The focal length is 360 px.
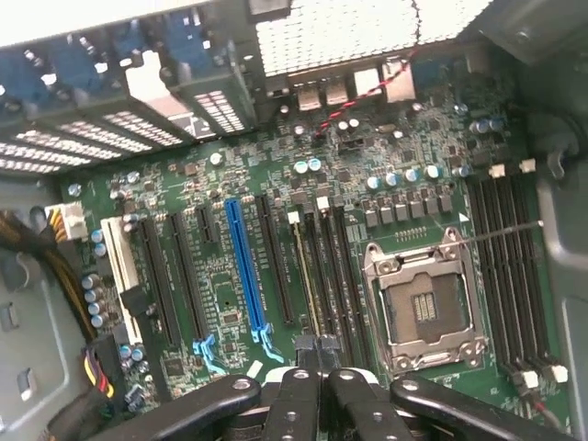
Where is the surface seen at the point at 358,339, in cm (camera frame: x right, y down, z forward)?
(4.6, 8.0, 25.3)

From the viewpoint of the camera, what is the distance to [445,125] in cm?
24.6

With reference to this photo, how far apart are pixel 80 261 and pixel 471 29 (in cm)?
28.7

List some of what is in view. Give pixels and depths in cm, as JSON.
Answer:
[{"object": "motherboard", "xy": [277, 277], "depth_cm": 24.4}, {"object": "ram", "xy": [305, 280], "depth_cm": 25.0}]

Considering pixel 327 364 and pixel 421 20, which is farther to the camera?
pixel 421 20

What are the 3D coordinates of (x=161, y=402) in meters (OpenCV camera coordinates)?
(-0.091, 0.123, 0.248)

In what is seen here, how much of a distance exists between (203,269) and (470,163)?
0.650 ft

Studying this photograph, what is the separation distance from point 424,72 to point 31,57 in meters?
0.215

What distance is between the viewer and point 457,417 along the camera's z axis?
8.7 cm

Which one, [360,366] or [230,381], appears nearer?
[230,381]

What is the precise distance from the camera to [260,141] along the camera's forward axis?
0.246 m

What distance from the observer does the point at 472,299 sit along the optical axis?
25.2 cm

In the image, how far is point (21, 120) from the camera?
0.140 meters

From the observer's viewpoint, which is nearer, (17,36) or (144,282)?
(17,36)

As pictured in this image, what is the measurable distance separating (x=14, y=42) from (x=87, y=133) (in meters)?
0.080

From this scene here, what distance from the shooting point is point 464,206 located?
249mm

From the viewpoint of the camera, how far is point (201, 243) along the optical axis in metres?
0.251

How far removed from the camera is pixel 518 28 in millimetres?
175
